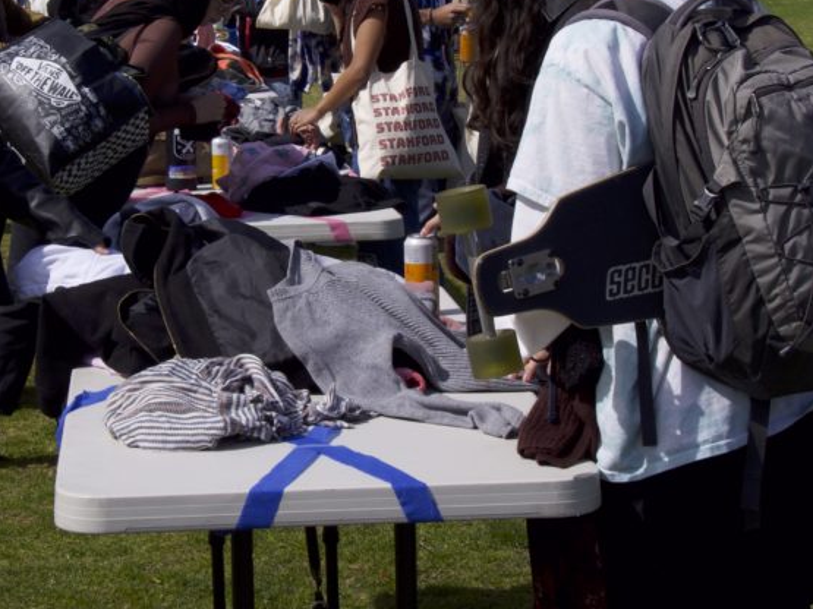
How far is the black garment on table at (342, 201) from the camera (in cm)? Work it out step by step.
Endpoints: (291, 211), (396, 200)
True span ~ 30.9 cm
Apparent span = sqrt((396 - 291)**2 + (211 - 200)**2) = 106 px
Focal length ~ 1890 px
Distance = focal length * true span / apparent span = 1890 * 30.9 / 106 = 551.0 cm
